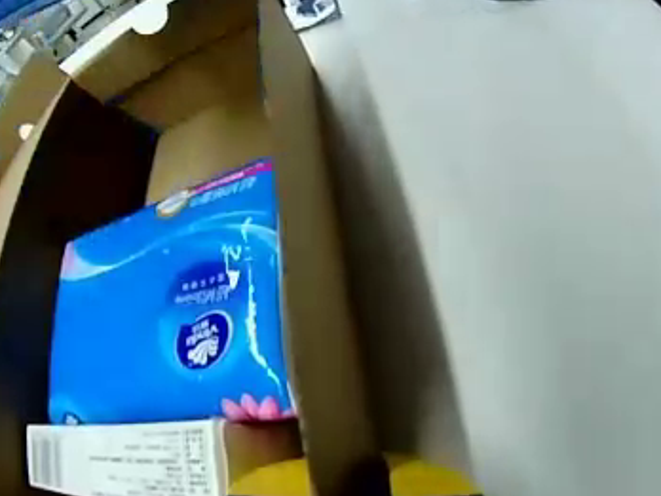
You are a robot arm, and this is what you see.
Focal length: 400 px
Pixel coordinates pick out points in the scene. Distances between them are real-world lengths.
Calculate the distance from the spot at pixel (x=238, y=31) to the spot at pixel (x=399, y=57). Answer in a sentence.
The distance of the spot at pixel (x=238, y=31) from the spot at pixel (x=399, y=57) is about 10.5 centimeters.
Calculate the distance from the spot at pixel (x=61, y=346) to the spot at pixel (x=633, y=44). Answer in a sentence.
The distance of the spot at pixel (x=61, y=346) from the spot at pixel (x=633, y=44) is about 37.3 centimeters.
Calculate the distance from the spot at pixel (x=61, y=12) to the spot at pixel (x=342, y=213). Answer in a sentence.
The distance of the spot at pixel (x=61, y=12) from the spot at pixel (x=342, y=213) is about 451.4 centimeters.
